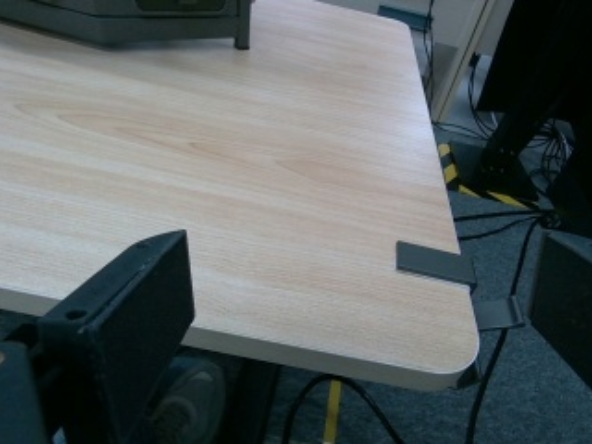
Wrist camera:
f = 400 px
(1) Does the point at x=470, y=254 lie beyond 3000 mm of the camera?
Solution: nope
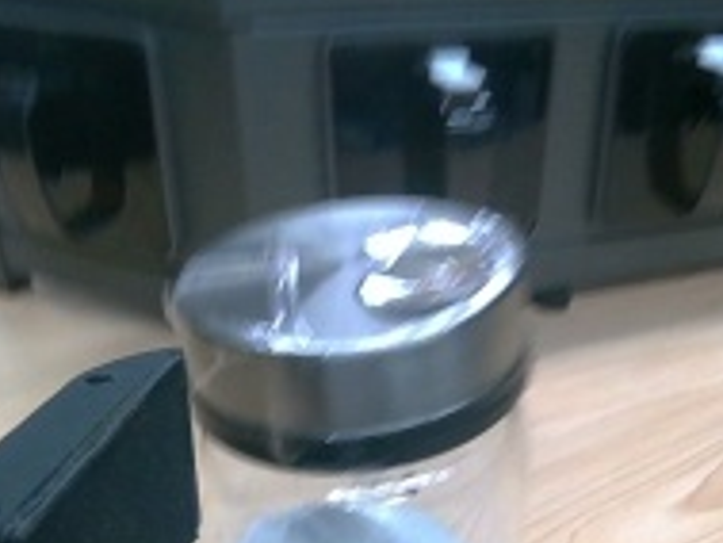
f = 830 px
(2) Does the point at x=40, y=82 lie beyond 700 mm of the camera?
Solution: nope
